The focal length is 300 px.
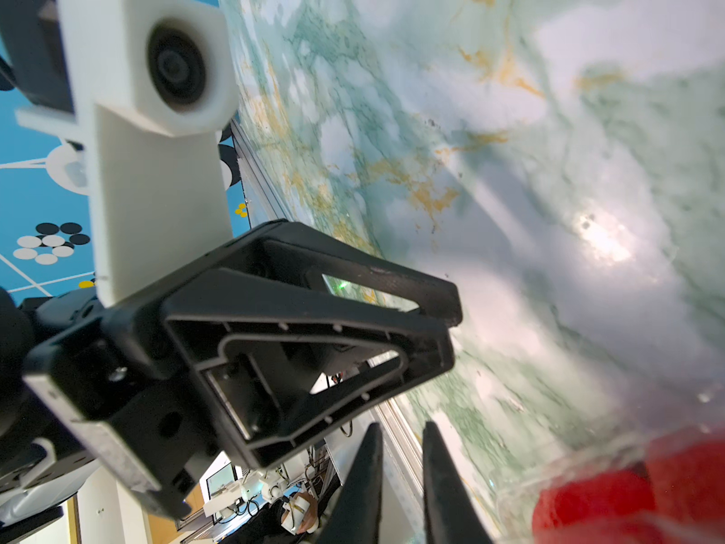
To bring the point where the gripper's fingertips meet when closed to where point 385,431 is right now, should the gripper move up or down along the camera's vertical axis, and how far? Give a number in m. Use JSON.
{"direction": "down", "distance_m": 0.074}

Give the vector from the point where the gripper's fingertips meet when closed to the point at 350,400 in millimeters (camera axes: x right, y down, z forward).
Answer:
(-14, -10, 4)

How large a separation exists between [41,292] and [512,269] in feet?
2.247

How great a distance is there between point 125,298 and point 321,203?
0.142 meters

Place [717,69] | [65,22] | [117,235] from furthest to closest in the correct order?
[117,235]
[65,22]
[717,69]

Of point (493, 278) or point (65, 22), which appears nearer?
point (65, 22)

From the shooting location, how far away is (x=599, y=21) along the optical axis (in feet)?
0.194

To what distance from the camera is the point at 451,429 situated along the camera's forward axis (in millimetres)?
160

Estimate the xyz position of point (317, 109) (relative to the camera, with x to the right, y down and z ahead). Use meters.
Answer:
(-0.026, -0.093, 0.187)

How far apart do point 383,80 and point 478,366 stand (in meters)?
0.120

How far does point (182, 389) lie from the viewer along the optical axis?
0.327 ft

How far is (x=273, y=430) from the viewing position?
104mm

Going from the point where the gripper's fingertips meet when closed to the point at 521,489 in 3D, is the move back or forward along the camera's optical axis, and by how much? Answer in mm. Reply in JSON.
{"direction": "forward", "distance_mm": 30}

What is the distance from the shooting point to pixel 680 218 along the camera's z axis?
0.057 meters

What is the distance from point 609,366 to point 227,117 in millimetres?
134

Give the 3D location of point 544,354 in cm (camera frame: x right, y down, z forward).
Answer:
(6.1, 2.6, 9.6)

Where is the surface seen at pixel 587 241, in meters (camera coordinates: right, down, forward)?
(0.059, -0.008, 0.074)

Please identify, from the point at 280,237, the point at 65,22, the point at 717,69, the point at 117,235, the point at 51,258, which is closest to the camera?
the point at 717,69

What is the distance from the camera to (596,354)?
81mm

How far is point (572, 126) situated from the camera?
0.228 feet

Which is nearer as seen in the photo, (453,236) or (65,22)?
(65,22)

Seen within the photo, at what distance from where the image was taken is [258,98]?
0.289 metres

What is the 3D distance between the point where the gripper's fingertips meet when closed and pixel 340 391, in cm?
2.2

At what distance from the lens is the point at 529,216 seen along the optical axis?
0.283 ft

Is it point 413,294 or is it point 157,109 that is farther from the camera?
point 413,294

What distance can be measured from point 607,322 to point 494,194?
47mm

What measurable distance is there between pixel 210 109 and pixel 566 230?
10.9cm
